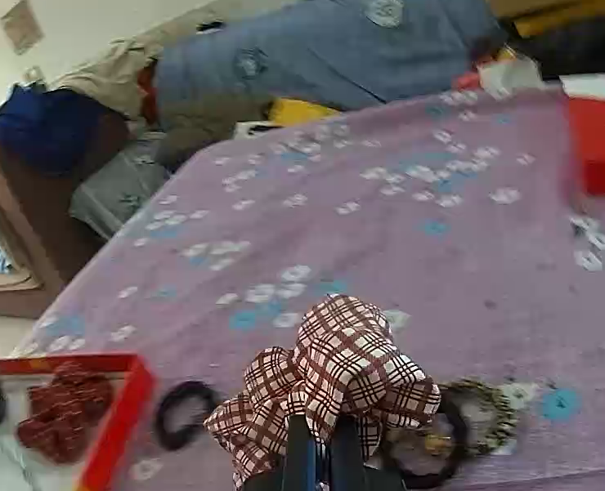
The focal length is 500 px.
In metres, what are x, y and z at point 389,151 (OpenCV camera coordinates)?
(0.106, -0.117, 0.607)

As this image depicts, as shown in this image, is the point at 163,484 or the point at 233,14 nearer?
the point at 163,484

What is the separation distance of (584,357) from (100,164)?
2.049 metres

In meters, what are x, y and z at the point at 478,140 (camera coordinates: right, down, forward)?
(0.205, -0.126, 0.557)

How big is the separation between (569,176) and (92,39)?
262.8cm

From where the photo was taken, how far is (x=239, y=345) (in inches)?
15.70

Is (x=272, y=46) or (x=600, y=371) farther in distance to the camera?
(x=272, y=46)

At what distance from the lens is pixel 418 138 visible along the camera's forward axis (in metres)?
0.610

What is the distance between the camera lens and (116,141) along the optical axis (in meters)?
2.063

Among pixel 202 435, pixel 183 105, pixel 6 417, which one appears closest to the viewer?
pixel 202 435

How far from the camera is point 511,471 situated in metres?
0.231

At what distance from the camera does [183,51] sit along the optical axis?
2025 millimetres

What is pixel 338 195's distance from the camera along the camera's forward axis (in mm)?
553

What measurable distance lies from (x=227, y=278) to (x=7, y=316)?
265.4 cm

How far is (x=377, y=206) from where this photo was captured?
0.507 m

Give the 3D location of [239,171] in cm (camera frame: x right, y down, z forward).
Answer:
(-9.2, -10.9, 72.3)

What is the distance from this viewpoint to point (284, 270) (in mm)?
466

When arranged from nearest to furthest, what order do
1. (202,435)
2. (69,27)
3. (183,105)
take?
(202,435) < (183,105) < (69,27)

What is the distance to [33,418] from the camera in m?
0.355

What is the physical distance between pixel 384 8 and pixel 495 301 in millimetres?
1479

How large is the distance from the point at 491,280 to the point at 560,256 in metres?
0.060

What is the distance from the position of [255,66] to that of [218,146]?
1.102m

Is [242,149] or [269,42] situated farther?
[269,42]
